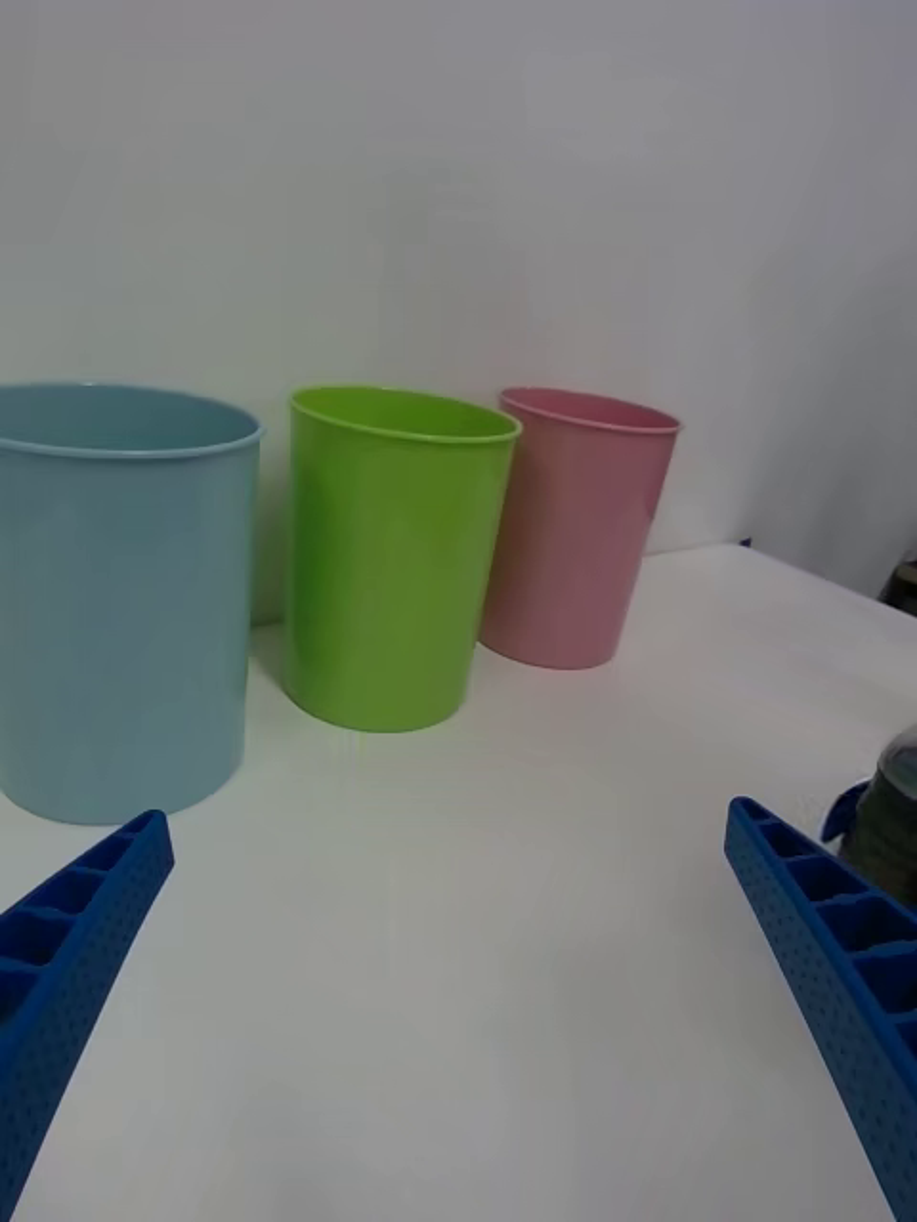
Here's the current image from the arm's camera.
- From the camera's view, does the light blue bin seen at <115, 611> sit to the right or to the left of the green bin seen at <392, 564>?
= left
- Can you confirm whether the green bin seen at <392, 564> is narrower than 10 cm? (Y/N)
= N.
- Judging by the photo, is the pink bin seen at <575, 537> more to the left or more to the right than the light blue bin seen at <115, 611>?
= right
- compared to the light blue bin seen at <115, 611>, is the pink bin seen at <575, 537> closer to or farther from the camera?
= farther
